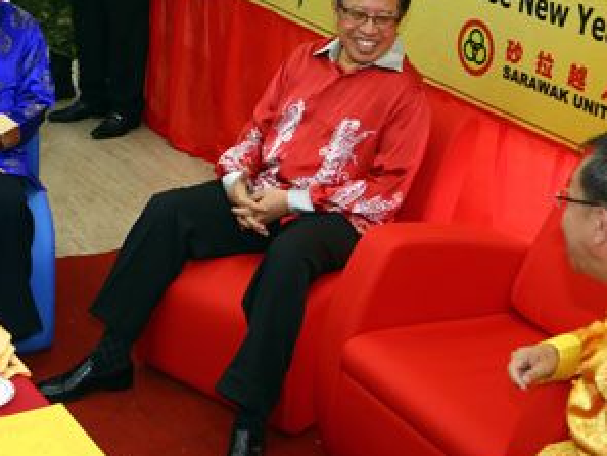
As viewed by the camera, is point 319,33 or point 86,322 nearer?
point 86,322

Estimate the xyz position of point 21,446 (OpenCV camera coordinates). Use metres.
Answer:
(-0.51, 0.40, 1.89)

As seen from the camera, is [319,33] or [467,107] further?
[319,33]

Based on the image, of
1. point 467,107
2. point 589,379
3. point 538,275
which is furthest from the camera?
point 467,107

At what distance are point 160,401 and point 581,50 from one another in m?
1.43

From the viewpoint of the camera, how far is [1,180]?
283 cm

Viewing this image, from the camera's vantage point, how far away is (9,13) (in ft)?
9.76

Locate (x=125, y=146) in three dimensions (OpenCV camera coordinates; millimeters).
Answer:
(-792, -364, 4670)

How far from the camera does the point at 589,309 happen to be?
2.41 m

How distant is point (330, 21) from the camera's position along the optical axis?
12.1 ft

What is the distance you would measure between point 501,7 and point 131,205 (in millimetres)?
1706

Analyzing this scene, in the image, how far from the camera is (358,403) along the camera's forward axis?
2418 millimetres

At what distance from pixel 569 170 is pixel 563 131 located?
4.1 inches

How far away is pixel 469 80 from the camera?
3.12 metres

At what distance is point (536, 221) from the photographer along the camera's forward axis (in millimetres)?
2921

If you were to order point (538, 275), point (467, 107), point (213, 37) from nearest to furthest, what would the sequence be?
1. point (538, 275)
2. point (467, 107)
3. point (213, 37)

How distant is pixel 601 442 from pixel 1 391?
1.11 metres

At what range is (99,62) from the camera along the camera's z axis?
474cm

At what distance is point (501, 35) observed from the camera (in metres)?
2.97

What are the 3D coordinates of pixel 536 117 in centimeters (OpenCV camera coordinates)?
(63, -30, 291)

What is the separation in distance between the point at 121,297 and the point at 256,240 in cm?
39

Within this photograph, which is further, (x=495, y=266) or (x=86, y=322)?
(x=86, y=322)

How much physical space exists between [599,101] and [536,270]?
486 mm
